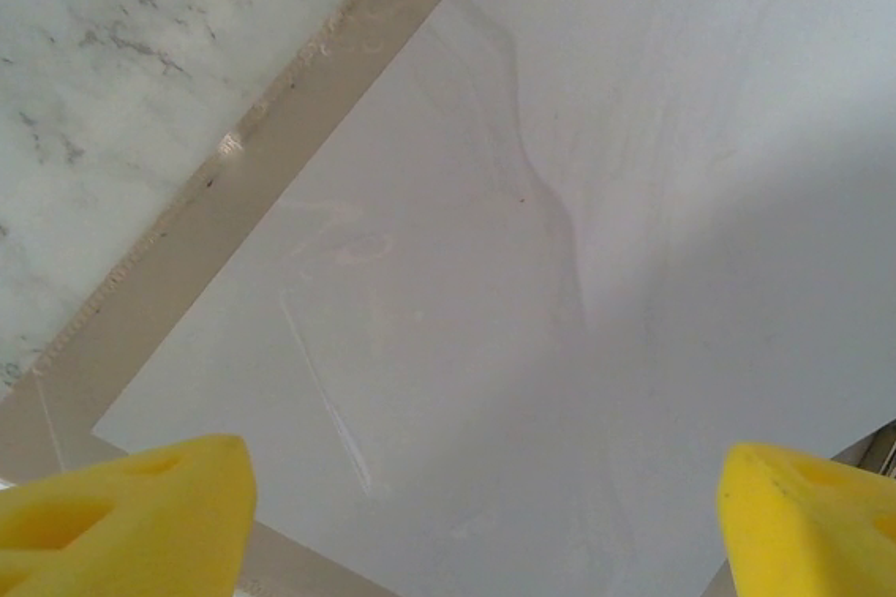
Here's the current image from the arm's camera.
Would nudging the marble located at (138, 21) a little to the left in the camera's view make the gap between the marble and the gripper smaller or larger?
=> Larger
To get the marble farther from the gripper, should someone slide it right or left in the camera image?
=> Left
